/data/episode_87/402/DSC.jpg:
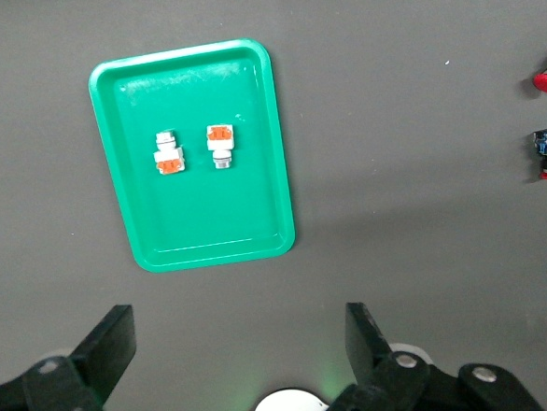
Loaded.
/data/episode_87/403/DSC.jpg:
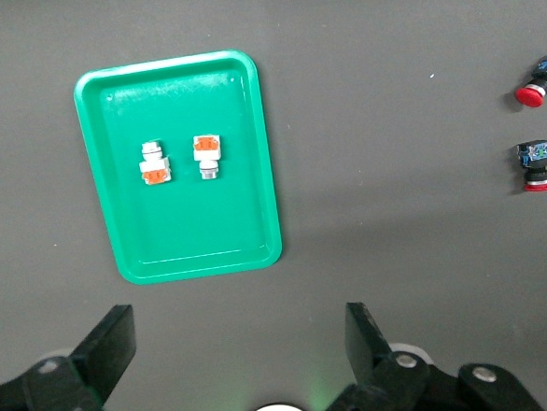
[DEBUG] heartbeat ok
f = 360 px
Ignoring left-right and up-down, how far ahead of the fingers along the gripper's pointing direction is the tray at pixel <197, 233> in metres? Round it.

0.42

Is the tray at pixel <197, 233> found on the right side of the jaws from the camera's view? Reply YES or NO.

NO

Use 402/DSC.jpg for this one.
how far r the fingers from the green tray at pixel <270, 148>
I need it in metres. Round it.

0.40

